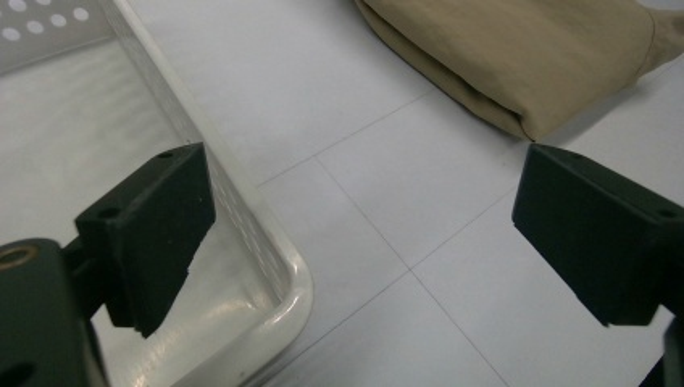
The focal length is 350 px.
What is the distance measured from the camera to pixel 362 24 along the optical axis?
0.296m

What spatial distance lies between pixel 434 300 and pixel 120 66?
0.861 ft

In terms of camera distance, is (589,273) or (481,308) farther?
(481,308)

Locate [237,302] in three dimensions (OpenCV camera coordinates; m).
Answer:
(-0.052, 0.054, 0.173)

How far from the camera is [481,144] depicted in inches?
9.33

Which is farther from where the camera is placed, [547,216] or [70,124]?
[70,124]

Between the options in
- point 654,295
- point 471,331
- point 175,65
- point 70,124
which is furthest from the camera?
point 175,65

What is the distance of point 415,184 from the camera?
0.711 feet

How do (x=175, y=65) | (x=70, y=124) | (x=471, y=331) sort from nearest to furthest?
1. (x=471, y=331)
2. (x=70, y=124)
3. (x=175, y=65)

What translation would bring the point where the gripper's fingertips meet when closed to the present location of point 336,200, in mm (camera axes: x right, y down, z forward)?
(-8, 9, 99)

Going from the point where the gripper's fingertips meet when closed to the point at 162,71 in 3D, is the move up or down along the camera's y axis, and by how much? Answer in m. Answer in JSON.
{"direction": "up", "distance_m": 0.044}

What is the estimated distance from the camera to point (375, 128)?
0.238 m

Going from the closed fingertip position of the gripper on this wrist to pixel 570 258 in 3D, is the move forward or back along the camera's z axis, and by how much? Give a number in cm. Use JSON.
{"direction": "back", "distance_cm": 3.2}

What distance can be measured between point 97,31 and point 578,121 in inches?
14.12

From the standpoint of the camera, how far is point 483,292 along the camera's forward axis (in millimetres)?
185

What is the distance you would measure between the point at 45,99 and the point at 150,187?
23.2 cm

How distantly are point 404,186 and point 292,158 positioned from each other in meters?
0.071

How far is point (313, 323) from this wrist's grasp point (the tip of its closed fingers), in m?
0.095

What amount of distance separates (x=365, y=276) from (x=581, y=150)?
17.8 cm

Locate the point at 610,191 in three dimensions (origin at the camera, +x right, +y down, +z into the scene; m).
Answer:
(0.052, -0.001, 0.067)

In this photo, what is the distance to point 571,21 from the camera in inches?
9.02

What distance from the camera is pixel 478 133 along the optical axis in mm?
242

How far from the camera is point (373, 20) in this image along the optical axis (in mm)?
279

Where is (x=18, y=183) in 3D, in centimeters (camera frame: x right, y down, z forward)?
(-18.4, -0.6, 19.7)

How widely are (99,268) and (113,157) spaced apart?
17.8cm

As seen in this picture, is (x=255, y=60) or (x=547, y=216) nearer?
(x=547, y=216)

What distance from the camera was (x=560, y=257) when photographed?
0.257 feet
